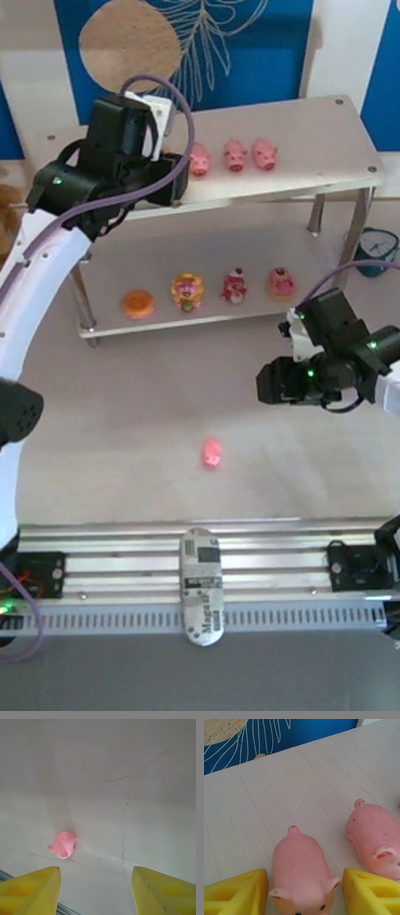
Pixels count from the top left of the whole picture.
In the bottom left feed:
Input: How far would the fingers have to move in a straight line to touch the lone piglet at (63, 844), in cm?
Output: About 14.5 centimeters straight-line.
